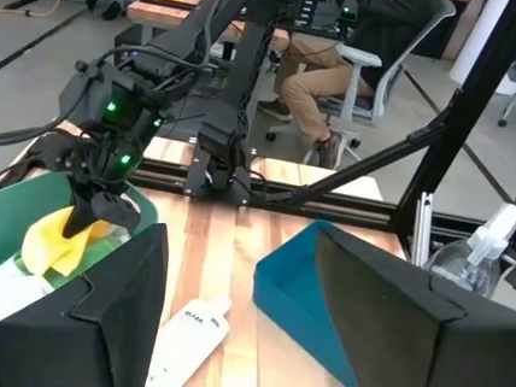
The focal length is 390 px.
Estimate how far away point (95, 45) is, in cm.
363.9
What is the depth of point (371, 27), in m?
1.81
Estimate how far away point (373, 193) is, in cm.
85.2
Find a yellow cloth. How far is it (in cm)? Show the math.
Location: (54, 252)
Edge pixels: (38, 222), (81, 258)
Size in pixels = √((81 - 38)² + (258 - 222)²) = 56 px
Actual size ≈ 7.5 cm
Depth = focal length × actual size / size in pixels = 390 × 7.5 / 56 = 52.2 cm
